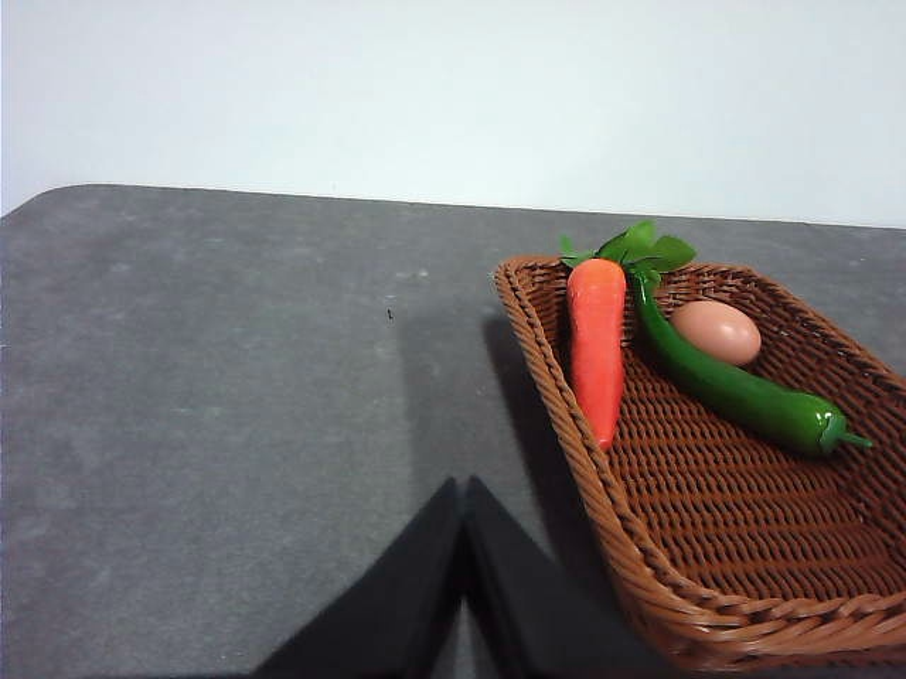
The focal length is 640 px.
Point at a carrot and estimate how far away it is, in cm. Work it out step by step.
Location: (596, 347)
Edge pixels: (570, 353), (621, 354)
Span in pixels = √((621 − 570)² + (354 − 353)²) = 51 px
Actual span ≈ 2.9 cm
Depth = focal length × actual span / span in pixels = 640 × 2.9 / 51 = 36.4 cm
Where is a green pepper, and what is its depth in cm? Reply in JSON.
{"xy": [736, 389], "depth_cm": 36.8}
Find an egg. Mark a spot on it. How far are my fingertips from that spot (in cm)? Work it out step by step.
Where the fingertips would meet: pixel (468, 494), depth ≈ 12.3 cm
Egg: pixel (718, 331), depth ≈ 41.1 cm
Forward = object depth − fingertip depth = 41.1 − 12.3 = 28.8 cm
Right of the fingertips ≈ 16.1 cm
Down from the fingertips ≈ -3.5 cm
Straight-line distance = √(forward² + right² + down²) = √(28.8² + 16.1² + (-3.5)²) = 33.2 cm
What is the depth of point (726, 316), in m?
0.42
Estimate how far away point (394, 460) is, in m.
0.34
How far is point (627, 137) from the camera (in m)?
0.73
